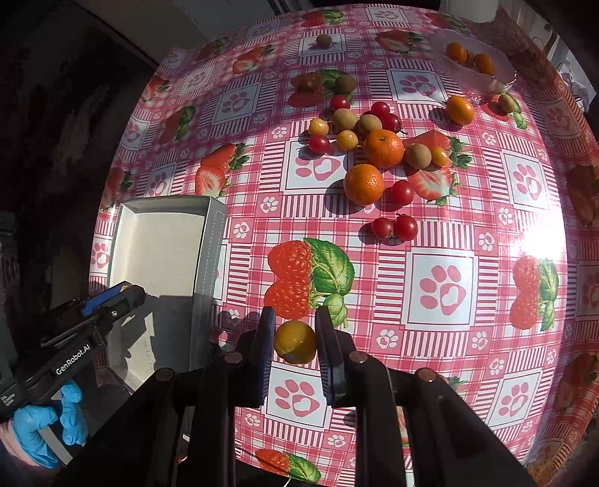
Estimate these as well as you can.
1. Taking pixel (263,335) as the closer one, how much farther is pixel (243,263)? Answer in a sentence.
In this image, pixel (243,263) is behind pixel (263,335) by roughly 6.0 in.
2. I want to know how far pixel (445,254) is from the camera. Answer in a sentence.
The distance between the lens and pixel (445,254) is 6.9 in.
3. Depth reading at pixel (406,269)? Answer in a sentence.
The z-distance from the camera to pixel (406,269) is 7.5 in.
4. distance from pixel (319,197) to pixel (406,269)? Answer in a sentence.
The straight-line distance between pixel (319,197) and pixel (406,269) is 4.3 in.
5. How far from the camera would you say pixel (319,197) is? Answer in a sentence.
From the look of it, pixel (319,197) is 8.8 in from the camera.
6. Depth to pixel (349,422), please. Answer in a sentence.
The image puts pixel (349,422) at a depth of 7.2 in.
